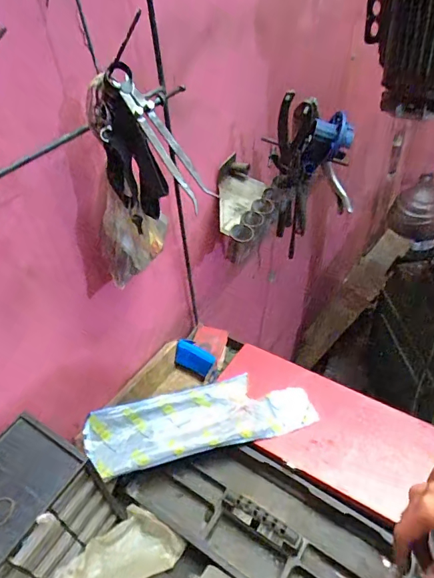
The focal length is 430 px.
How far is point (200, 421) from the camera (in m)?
0.689
